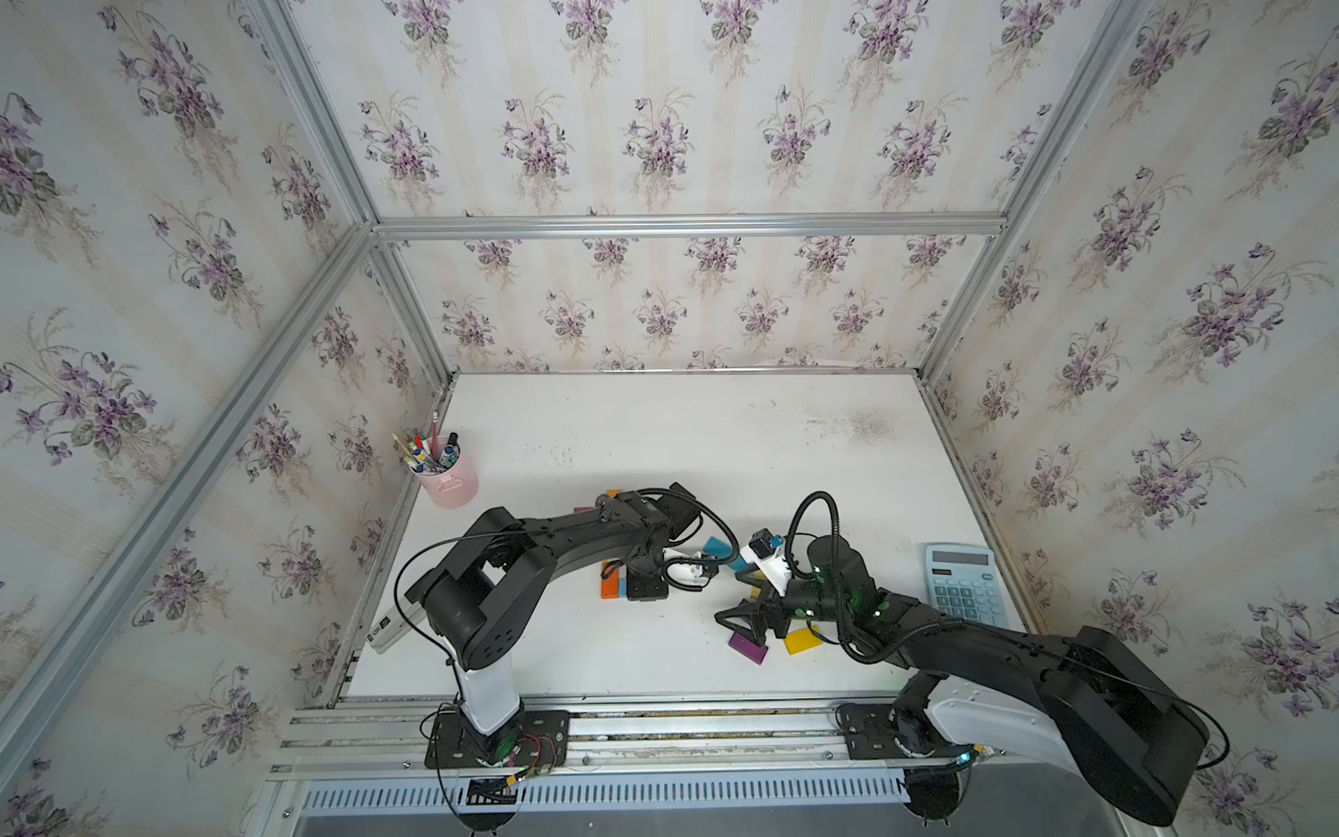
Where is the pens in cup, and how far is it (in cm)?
(435, 454), 97.0 cm
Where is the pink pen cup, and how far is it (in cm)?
(455, 486), 94.9 cm
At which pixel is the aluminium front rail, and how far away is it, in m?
(605, 732), 0.764 m
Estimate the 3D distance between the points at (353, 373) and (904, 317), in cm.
116.0
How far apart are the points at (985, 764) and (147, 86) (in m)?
1.350
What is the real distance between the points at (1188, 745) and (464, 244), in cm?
121.3
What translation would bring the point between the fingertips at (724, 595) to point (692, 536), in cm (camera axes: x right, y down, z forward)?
-5.2, -9.7, -1.8
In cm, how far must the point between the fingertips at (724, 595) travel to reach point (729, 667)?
12.2
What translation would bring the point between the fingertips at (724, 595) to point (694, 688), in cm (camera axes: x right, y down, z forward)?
-4.8, 14.2, -1.0
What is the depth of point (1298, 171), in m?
0.561
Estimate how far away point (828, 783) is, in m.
0.719
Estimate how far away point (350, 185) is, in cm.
88.4
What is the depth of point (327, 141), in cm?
82.7
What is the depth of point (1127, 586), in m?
0.761
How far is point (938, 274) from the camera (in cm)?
109.0
